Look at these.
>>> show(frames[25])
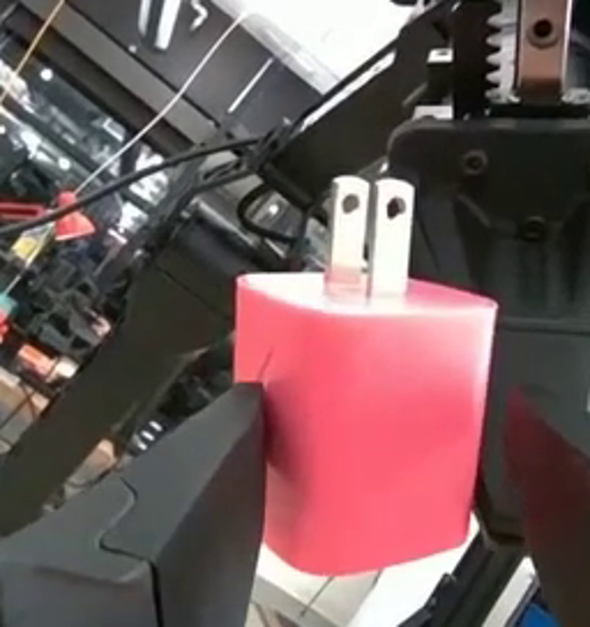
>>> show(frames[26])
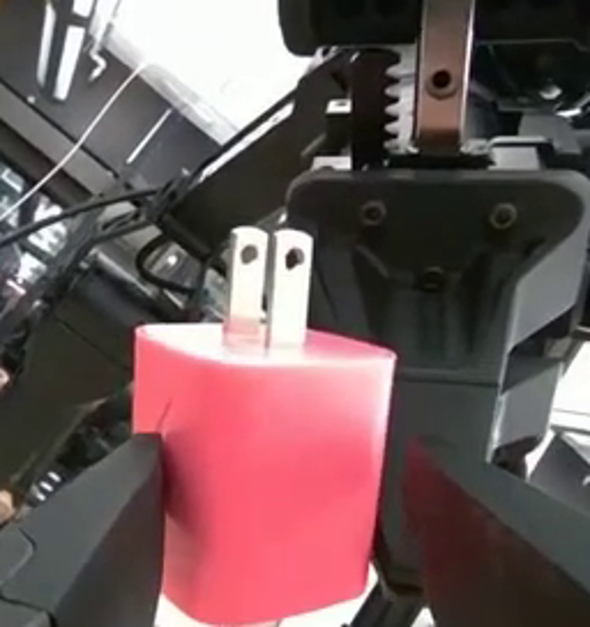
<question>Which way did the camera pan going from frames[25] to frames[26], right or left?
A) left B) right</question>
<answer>B) right</answer>
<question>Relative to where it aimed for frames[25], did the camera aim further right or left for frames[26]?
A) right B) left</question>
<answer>A) right</answer>
